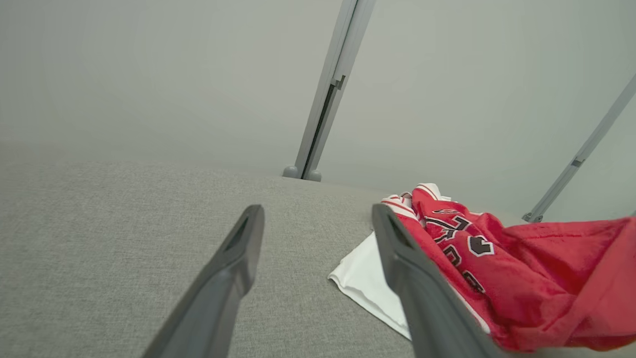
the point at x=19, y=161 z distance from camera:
27.3 cm
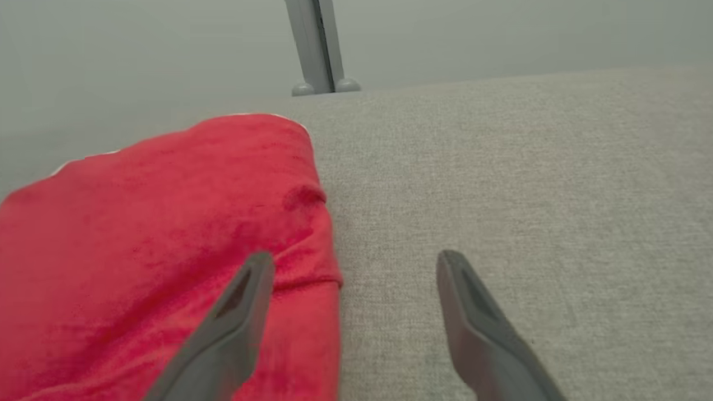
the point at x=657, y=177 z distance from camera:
18.6 cm
